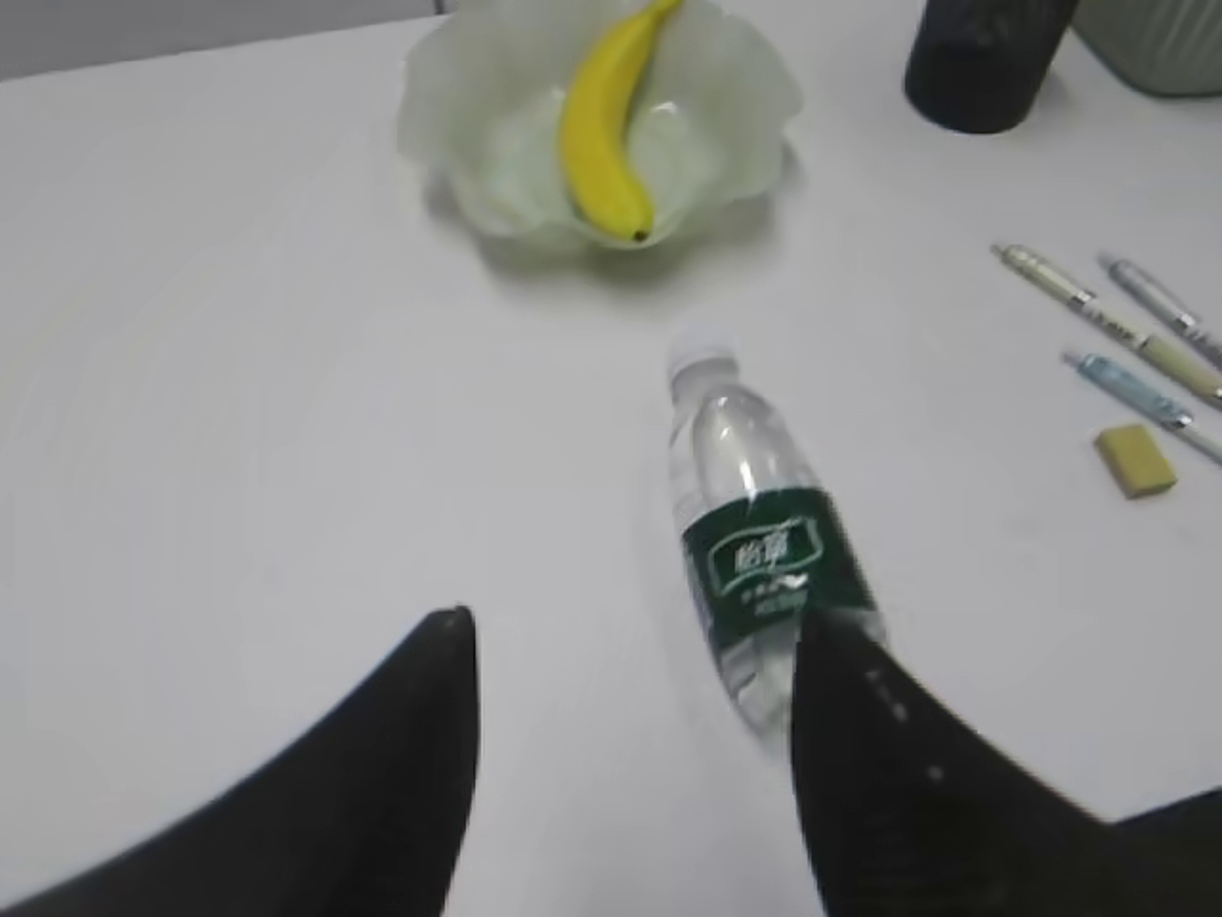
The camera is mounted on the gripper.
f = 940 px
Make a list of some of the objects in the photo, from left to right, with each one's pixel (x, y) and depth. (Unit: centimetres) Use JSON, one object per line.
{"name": "white bowl", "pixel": [485, 88], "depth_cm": 54.0}
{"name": "yellow banana", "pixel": [600, 178], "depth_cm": 47.0}
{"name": "clear plastic bottle", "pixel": [766, 547], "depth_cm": 35.9}
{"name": "black cup", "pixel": [976, 65], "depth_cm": 53.4}
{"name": "pen", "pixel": [1030, 266], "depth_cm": 49.7}
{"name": "pen", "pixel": [1104, 373], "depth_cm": 45.9}
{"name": "yellow eraser", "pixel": [1131, 455], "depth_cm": 42.9}
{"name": "pen", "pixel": [1131, 277], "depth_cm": 49.4}
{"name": "gray plastic basket", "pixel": [1156, 46], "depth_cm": 56.0}

